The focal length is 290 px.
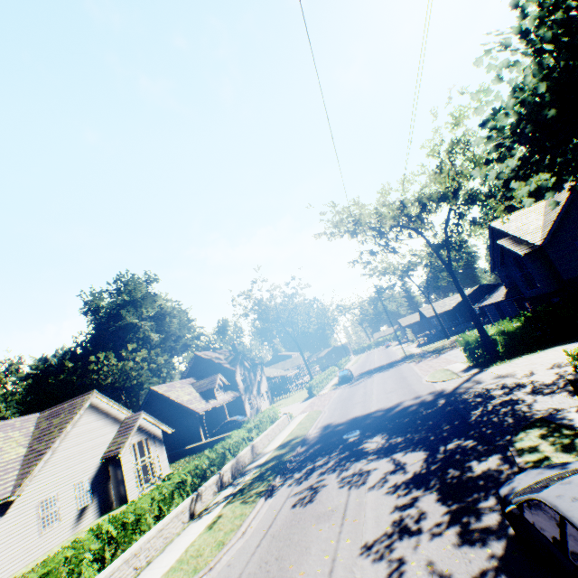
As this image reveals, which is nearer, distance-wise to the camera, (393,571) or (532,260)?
(393,571)

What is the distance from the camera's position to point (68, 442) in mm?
18406

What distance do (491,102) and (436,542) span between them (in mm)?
9156

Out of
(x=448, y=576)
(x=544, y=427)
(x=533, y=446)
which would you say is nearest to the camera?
(x=448, y=576)

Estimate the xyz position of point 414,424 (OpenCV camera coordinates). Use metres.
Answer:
(6.17, 6.61, 14.16)

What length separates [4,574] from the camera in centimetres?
1373

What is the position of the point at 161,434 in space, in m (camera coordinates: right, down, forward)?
(-10.53, 12.02, 23.81)

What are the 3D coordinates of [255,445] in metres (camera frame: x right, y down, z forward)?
(-2.27, 10.51, 19.39)

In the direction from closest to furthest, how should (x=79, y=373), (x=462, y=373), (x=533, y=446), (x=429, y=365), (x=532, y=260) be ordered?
1. (x=533, y=446)
2. (x=462, y=373)
3. (x=532, y=260)
4. (x=429, y=365)
5. (x=79, y=373)

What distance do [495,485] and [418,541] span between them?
2698mm

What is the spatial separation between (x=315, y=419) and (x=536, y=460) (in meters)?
17.1

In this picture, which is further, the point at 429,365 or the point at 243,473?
the point at 429,365

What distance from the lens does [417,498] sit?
8219 millimetres

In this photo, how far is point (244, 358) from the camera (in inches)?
1766

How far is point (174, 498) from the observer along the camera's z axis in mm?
12969

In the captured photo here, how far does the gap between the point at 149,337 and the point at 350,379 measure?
158 ft

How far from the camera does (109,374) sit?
50719 mm

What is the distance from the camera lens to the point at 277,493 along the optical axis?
12062 millimetres

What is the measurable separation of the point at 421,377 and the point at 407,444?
14516 mm

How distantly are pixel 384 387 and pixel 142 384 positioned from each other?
5411 centimetres

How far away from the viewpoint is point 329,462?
13.3 metres

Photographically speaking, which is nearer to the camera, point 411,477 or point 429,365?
point 411,477

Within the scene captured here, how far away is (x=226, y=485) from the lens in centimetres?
1513
